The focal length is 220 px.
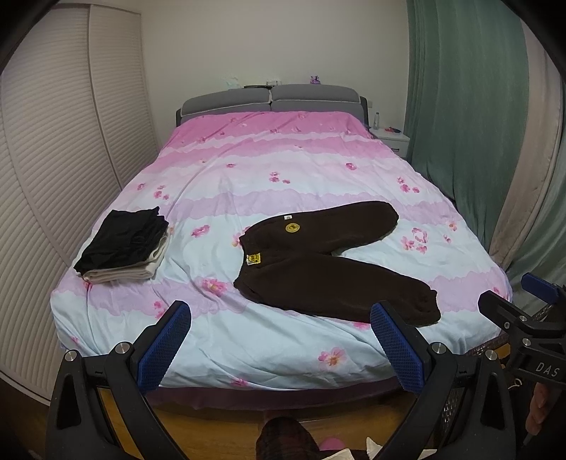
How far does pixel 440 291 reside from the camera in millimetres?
481

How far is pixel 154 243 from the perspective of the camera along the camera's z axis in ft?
2.013

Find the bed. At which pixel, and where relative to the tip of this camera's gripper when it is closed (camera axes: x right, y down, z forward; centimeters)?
(248, 170), offset (-14.0, -34.6, 79.6)

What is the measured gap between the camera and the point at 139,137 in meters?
1.699

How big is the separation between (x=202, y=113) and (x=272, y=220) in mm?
1661

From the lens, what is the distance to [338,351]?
0.404 meters

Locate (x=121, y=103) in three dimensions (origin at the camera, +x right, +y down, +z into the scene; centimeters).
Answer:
(-144.0, -124.6, 129.0)

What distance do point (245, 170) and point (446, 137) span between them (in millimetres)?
1726

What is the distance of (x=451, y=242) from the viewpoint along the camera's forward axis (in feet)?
1.981

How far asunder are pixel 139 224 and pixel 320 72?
2.148m

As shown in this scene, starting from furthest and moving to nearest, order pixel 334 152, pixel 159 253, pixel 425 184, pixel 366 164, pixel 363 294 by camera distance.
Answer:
pixel 334 152 > pixel 366 164 > pixel 425 184 > pixel 159 253 > pixel 363 294

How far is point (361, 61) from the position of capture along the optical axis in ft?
5.072

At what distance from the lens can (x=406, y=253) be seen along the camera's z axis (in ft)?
1.941

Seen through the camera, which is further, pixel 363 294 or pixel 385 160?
pixel 385 160

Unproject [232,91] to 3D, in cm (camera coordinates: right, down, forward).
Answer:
(-45.4, -143.7, 170.2)

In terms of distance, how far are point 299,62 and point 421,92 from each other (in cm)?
123.4

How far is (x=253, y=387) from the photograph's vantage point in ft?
1.286

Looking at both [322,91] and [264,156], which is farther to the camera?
[322,91]
